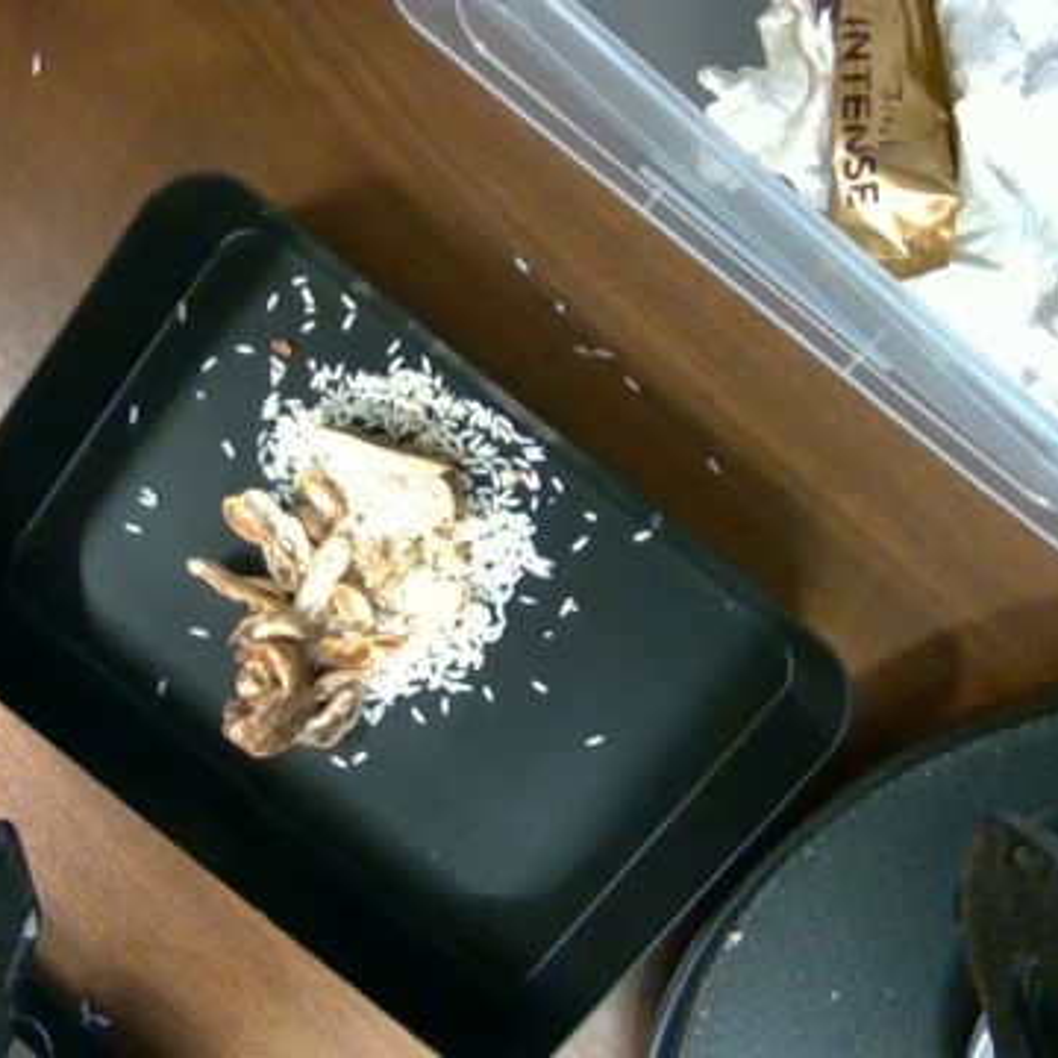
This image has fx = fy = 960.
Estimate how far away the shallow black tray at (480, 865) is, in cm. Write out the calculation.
Actual size ≈ 28.2 cm
Opposite edges: (34, 377), (694, 896)
Size in the image = √((694 − 34)² + (896 − 377)²) = 840 px
Depth = focal length × actual size / size in the image = 960 × 28.2 / 840 = 32.2 cm
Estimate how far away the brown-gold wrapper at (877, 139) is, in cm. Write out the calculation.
Actual size ≈ 3.5 cm
Opposite edges: (836, 139), (953, 139)
Size in the image = 953 − 836 = 117 px
Depth = focal length × actual size / size in the image = 960 × 3.5 / 117 = 28.7 cm
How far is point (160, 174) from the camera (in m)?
0.333
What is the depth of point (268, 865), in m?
0.342
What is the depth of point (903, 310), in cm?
21.7
